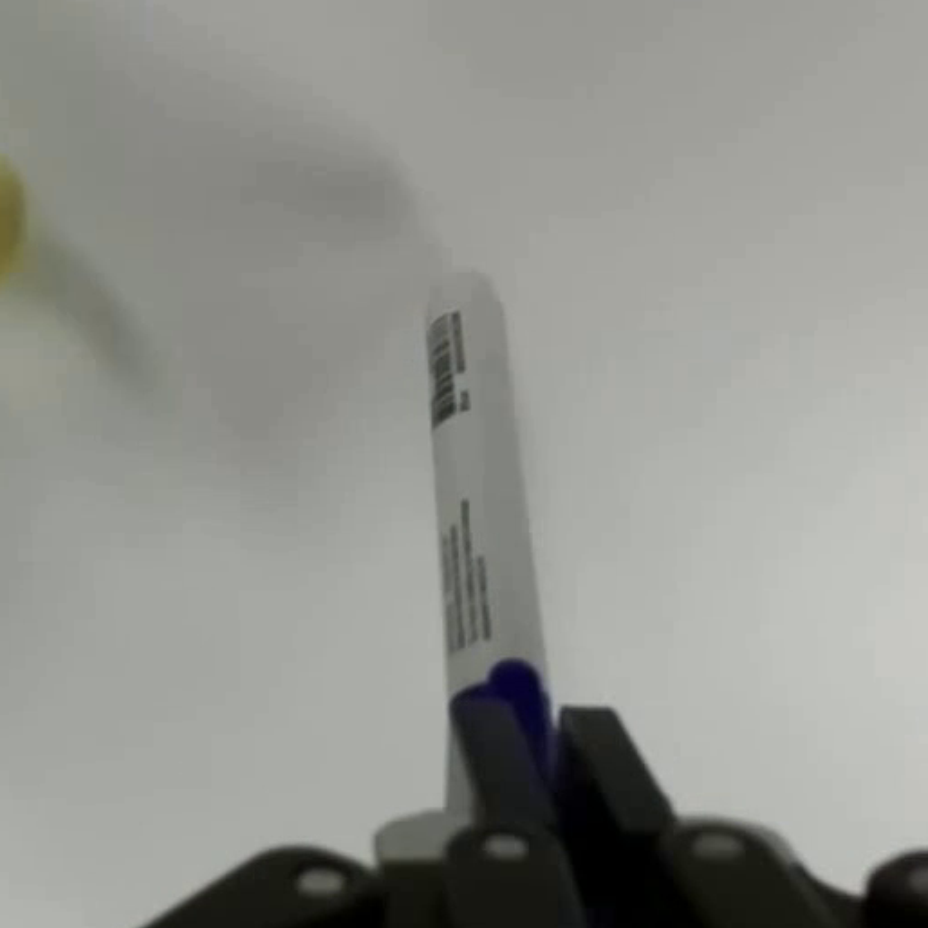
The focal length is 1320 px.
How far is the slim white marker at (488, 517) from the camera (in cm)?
21.2
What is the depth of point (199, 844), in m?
0.35
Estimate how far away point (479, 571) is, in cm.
19.7
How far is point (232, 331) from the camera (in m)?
0.28
